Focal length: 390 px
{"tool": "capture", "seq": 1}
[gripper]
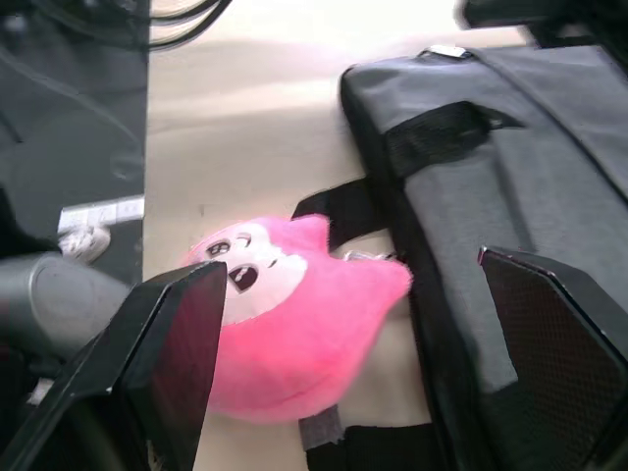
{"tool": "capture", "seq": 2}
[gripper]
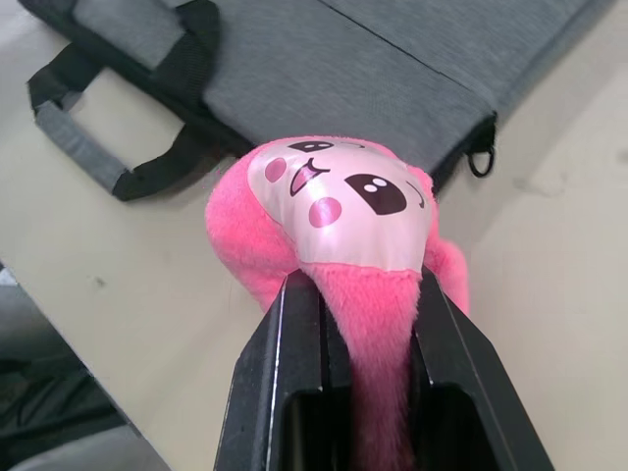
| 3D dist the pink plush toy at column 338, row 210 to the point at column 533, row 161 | 15.3 cm |
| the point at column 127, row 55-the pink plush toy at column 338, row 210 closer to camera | the pink plush toy at column 338, row 210 |
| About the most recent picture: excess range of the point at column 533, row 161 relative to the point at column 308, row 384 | 12.6 cm |
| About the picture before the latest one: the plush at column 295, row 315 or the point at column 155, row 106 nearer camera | the plush at column 295, row 315 |
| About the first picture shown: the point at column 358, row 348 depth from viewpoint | 12.0 cm |
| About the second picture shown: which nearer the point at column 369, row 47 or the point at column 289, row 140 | the point at column 289, row 140 |
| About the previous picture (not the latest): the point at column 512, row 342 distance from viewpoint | 8.6 cm |
